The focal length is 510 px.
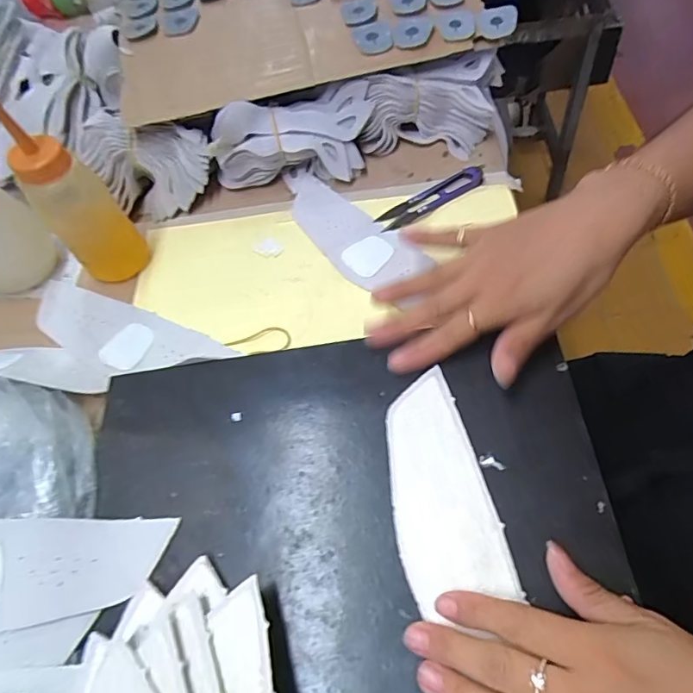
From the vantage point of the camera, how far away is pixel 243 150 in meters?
0.433

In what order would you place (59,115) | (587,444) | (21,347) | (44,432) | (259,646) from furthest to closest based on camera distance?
(59,115), (21,347), (44,432), (587,444), (259,646)

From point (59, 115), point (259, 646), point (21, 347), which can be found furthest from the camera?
point (59, 115)

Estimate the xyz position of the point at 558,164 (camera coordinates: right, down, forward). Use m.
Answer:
(0.538, -0.460, 1.237)

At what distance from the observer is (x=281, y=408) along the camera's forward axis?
33.6 cm

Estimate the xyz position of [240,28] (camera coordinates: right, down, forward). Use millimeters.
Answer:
(-93, -285, 471)

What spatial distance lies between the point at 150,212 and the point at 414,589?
0.379m

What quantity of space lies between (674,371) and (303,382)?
0.353m

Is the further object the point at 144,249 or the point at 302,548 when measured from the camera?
the point at 144,249

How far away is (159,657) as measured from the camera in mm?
253

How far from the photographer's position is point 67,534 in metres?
0.305

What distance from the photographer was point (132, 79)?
450mm

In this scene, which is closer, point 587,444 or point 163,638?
point 163,638

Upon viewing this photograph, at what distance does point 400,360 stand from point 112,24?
0.462m

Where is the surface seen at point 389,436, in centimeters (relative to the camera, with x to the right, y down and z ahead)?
(2.8, 5.6, 31.5)

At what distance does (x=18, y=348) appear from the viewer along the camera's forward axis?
1.385 feet

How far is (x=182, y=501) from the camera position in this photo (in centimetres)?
31.6

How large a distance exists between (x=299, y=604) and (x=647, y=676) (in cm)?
16.9

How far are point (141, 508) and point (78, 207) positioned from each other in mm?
223

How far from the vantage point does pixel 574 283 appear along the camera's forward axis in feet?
0.945

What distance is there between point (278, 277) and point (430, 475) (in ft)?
0.673

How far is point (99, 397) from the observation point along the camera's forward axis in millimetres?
384

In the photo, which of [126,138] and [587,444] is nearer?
[587,444]
